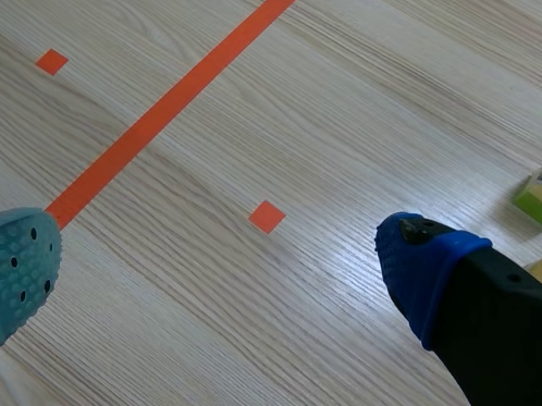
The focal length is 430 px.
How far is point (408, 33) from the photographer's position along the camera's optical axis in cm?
41.0

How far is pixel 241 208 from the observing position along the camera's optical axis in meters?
0.318

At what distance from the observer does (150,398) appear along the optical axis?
25.8cm

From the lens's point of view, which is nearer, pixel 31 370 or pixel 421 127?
pixel 31 370

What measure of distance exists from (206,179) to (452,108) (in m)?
0.226

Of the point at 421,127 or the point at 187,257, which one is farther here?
the point at 421,127

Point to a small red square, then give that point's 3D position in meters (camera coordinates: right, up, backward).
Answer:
(268, 218), at (-0.002, -0.011, -0.317)

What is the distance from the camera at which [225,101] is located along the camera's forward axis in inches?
13.94

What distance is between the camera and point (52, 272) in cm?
10.8

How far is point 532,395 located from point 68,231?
293 mm

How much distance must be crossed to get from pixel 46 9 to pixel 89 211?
0.202 meters

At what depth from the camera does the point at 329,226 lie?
1.052 ft

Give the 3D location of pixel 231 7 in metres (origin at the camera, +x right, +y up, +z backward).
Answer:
(-0.037, 0.181, -0.397)

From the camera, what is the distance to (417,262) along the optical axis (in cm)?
9.8

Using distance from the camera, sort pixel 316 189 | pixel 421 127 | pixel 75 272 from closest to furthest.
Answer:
pixel 75 272 < pixel 316 189 < pixel 421 127

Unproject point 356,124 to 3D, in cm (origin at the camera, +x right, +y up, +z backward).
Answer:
(7.1, 6.5, -36.1)

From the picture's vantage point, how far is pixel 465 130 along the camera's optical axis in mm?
372

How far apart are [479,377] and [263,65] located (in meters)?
0.333
